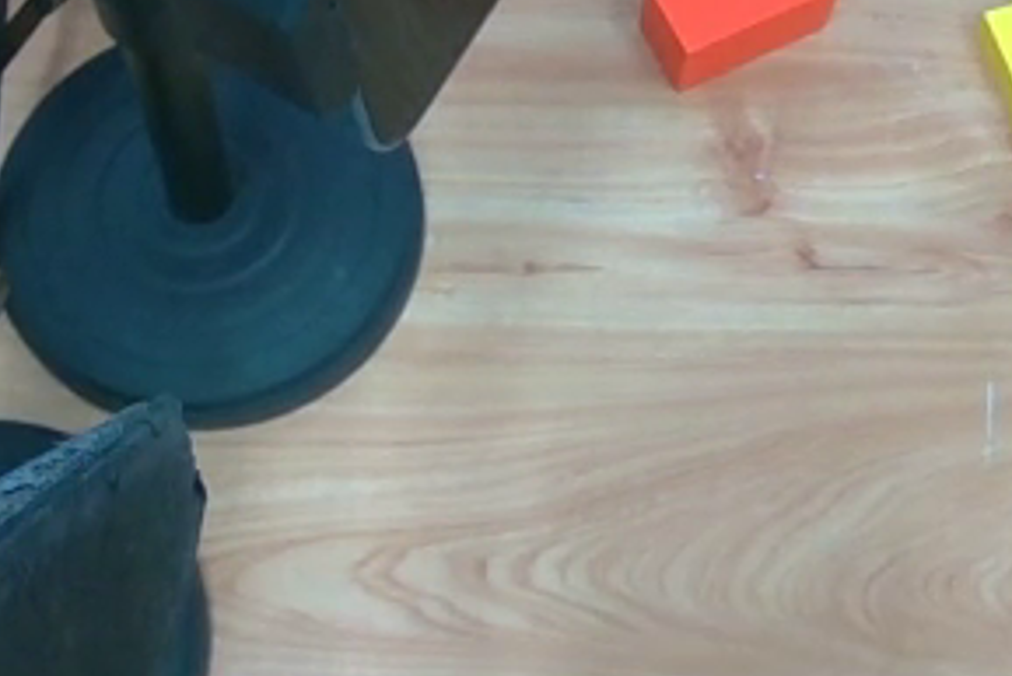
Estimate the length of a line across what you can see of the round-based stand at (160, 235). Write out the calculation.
True span ≈ 10.8 cm
Edge pixels: (2, 201), (409, 290)
Apparent span = sqrt((409 - 2)^2 + (290 - 201)^2) = 417 px
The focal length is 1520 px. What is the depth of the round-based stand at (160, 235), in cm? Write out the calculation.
Distance = focal length * true span / apparent span = 1520 * 10.8 / 417 = 39.4 cm
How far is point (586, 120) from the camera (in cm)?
42.8
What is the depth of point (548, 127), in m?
0.426
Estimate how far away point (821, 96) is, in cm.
43.7
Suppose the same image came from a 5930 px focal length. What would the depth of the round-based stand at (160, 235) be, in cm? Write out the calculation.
Distance = focal length * true span / apparent span = 5930 * 10.8 / 417 = 153.6 cm
